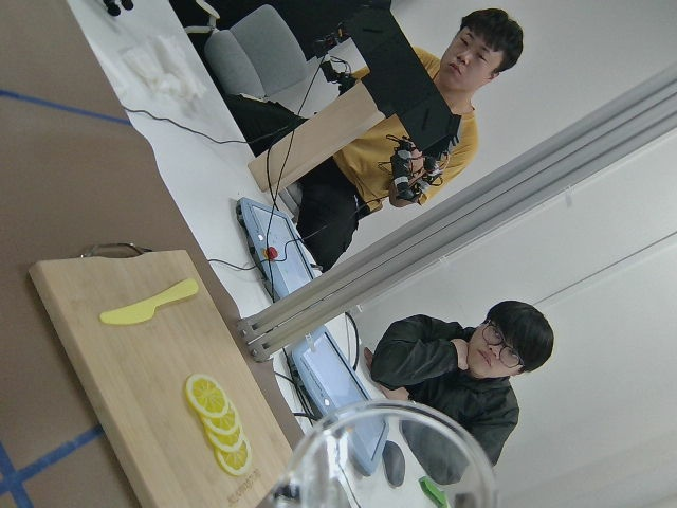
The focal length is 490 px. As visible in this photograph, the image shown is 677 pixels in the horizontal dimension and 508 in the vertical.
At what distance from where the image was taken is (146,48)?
48.05 inches

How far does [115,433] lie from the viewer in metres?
0.455

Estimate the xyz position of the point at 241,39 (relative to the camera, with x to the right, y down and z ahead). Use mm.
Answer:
(-489, -1060, 2438)

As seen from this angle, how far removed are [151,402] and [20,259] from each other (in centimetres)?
19.2

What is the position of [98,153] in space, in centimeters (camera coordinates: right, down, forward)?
(-33.1, -13.5, 67.3)

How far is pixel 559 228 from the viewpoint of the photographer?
7.842ft

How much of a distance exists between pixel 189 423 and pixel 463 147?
1383mm

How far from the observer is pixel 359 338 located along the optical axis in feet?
4.554

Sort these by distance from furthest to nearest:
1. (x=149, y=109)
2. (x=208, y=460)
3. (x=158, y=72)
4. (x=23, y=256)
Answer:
(x=158, y=72)
(x=149, y=109)
(x=208, y=460)
(x=23, y=256)

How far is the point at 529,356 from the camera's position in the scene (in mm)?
1296

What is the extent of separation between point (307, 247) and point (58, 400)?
1100 millimetres

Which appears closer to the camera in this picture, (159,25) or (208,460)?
(208,460)

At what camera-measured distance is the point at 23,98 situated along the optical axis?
1.985ft

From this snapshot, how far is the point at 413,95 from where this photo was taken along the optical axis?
4.061 ft

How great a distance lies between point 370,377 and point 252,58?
1.779 metres

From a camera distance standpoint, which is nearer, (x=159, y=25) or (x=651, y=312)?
(x=159, y=25)

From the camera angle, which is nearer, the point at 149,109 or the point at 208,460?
the point at 208,460

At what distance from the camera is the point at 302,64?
237.1 centimetres

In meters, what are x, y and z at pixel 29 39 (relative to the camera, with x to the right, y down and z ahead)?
(-0.430, -0.295, 0.674)

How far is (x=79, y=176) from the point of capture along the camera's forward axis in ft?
2.030

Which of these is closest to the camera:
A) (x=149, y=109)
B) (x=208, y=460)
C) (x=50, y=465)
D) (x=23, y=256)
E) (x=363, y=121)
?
(x=50, y=465)

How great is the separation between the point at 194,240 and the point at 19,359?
13.91 inches

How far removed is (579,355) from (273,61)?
6.877 feet
